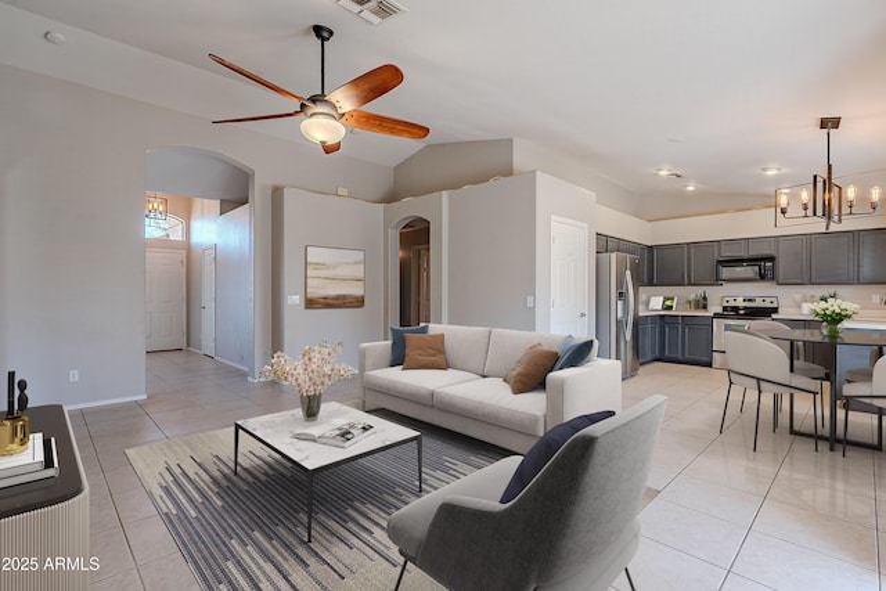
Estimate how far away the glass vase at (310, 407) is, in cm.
274.2
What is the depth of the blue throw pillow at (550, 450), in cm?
128.8
